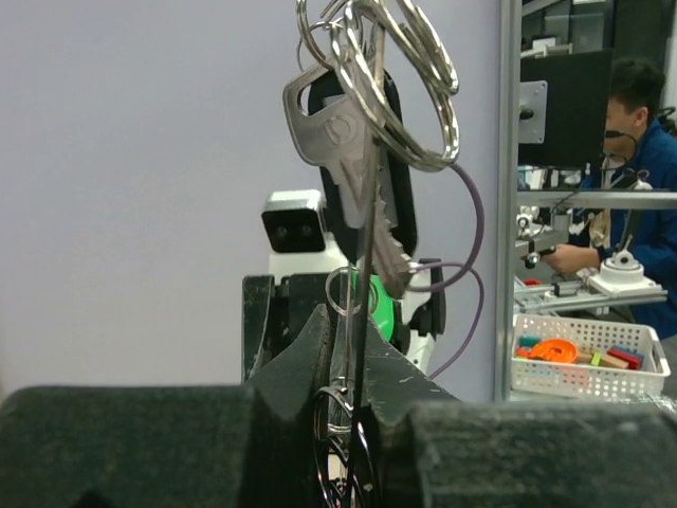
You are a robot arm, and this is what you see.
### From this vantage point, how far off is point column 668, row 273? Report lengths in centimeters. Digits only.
132

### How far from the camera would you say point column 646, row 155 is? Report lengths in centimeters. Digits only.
124

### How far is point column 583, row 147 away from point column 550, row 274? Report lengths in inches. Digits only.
31

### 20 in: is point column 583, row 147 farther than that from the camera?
yes

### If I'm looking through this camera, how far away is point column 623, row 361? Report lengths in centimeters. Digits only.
100

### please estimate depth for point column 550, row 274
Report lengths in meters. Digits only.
1.51

